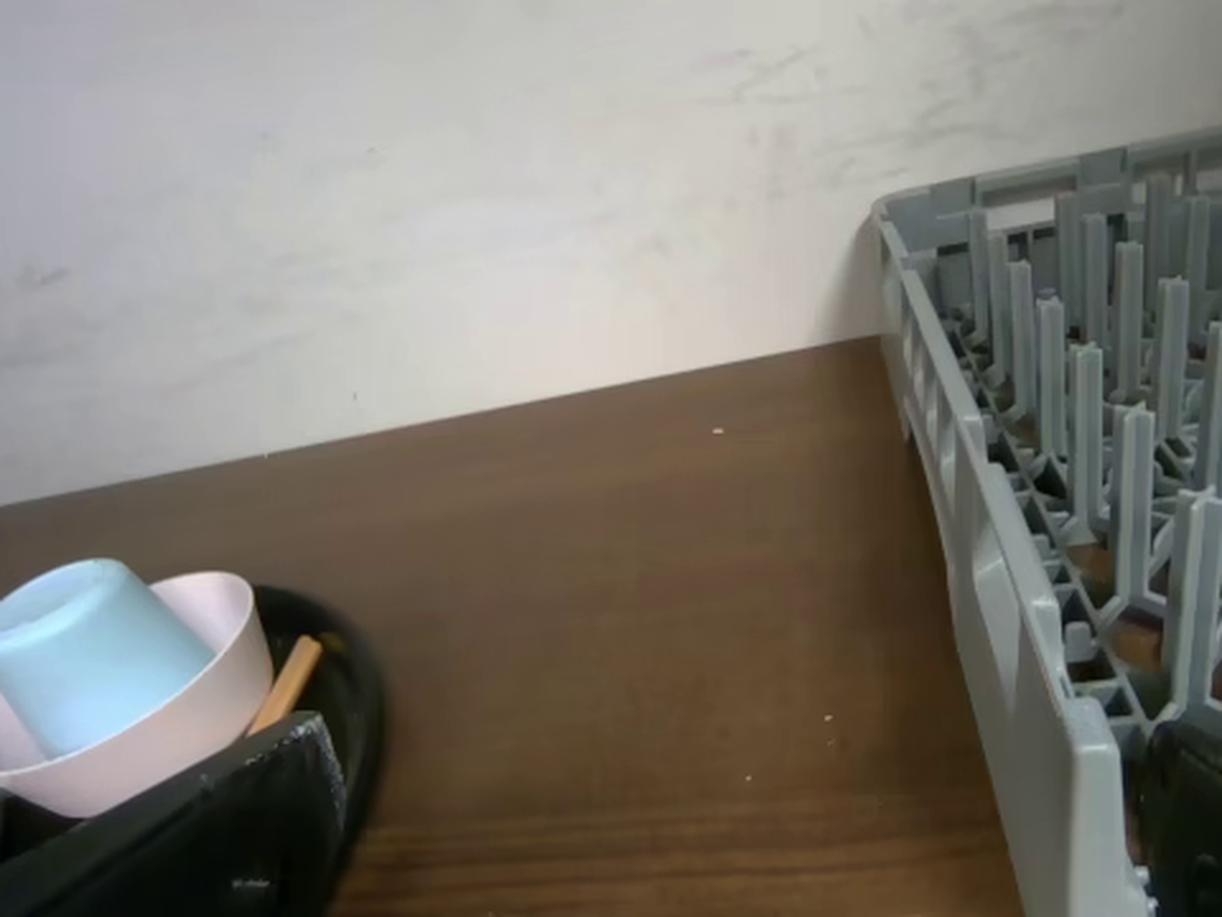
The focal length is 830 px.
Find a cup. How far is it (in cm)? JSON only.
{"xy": [90, 650], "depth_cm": 32.1}
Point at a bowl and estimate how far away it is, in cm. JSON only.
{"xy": [80, 780], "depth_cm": 31.4}
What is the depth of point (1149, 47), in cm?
51.2
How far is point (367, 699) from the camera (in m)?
0.369
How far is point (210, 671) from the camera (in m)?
0.334
